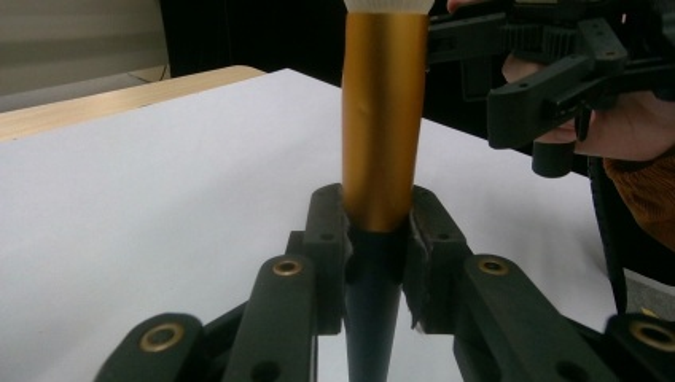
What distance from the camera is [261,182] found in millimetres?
318

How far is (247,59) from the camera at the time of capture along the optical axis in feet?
4.457

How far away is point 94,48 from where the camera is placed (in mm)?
1335

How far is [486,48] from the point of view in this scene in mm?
192

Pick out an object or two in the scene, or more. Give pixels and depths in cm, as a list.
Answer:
- gold ferrule (382, 120): 6.7 cm

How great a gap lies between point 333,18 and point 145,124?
842 mm

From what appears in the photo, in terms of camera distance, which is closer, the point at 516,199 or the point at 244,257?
the point at 244,257

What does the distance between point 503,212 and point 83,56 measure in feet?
5.196

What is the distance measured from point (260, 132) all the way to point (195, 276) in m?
0.214

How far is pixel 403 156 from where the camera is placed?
0.228 feet

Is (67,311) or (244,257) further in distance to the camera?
(244,257)

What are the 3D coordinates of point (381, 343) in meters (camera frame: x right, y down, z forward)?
(0.013, 0.044, 0.101)

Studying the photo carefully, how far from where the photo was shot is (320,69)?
1159 mm

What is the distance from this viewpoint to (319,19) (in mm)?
1080

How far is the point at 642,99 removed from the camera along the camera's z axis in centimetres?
19.5

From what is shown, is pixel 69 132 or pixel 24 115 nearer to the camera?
pixel 69 132

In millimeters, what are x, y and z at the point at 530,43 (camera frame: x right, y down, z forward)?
(101, -77, 180)

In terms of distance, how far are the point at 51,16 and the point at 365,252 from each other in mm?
1587
